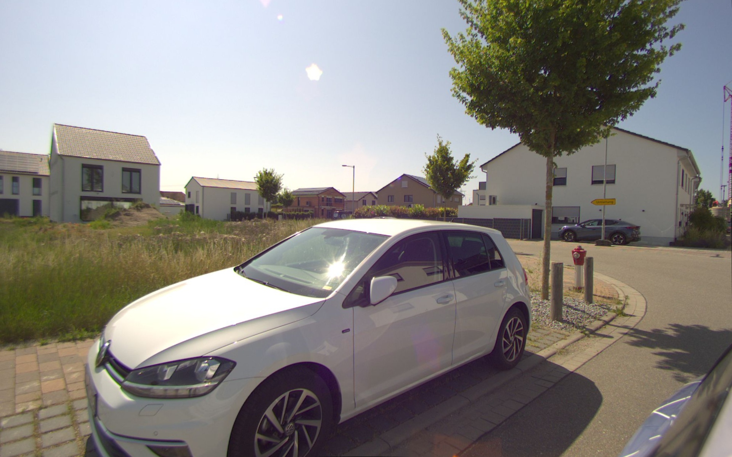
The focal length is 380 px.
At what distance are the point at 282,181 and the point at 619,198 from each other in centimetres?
2683

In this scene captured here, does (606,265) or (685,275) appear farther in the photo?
(606,265)

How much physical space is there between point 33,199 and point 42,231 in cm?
3934

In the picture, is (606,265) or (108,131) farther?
(108,131)

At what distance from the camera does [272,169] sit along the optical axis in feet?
117

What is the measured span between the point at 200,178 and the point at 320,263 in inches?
2870

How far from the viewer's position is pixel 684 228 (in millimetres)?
27715

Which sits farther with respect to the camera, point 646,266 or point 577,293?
point 646,266

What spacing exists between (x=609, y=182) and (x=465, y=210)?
1015 centimetres

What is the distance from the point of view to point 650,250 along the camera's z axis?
18947 millimetres

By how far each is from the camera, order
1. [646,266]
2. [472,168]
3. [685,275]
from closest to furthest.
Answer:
[685,275]
[646,266]
[472,168]

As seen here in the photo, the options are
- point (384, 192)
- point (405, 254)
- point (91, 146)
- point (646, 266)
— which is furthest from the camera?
point (384, 192)

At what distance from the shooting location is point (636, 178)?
84.0 feet

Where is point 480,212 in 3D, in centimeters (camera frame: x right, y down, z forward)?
(952, -92, 3024)

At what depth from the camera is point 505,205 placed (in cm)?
2879

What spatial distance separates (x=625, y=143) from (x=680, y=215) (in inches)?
222

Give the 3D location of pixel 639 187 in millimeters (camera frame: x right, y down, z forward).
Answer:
(18738, -2395, 25498)

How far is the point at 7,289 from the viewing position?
442 centimetres

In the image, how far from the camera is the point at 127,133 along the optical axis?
41234 mm

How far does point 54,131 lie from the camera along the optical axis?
1411 inches

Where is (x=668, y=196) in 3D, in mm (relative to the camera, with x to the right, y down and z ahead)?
(19836, -1707, 24420)

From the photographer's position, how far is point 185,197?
73176 millimetres

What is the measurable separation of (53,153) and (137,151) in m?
7.29
